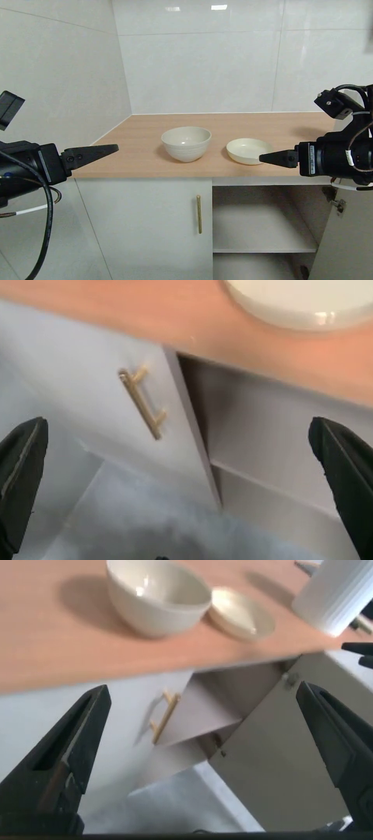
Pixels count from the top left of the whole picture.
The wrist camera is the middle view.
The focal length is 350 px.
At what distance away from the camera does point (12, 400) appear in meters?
0.698

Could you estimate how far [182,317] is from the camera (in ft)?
0.948

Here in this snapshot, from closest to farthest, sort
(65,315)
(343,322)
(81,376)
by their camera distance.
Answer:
(343,322)
(65,315)
(81,376)

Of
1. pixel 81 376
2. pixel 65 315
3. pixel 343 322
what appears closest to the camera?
pixel 343 322

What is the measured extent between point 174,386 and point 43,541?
0.794 meters

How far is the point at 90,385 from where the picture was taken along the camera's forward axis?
0.522m

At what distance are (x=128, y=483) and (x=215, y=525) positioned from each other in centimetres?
29.4

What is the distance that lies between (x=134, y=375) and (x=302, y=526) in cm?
58.4

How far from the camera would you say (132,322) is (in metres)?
0.301

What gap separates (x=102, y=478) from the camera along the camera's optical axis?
1.085 metres

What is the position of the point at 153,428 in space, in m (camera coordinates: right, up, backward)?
(-0.045, -0.012, -0.479)

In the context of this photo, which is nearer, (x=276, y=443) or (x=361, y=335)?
(x=361, y=335)

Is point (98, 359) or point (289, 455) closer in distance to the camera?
point (98, 359)

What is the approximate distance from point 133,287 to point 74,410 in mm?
422

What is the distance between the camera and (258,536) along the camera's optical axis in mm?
947

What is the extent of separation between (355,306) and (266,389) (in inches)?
14.72

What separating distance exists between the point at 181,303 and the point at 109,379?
20.4 cm

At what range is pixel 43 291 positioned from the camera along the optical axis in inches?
13.81

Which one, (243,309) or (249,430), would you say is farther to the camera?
(249,430)

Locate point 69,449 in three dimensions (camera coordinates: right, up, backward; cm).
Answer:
(-31.9, -8.2, -92.8)

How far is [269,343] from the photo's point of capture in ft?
0.847

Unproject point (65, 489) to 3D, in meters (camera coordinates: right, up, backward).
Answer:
(-0.347, -0.199, -0.968)

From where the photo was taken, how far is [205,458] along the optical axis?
592 mm
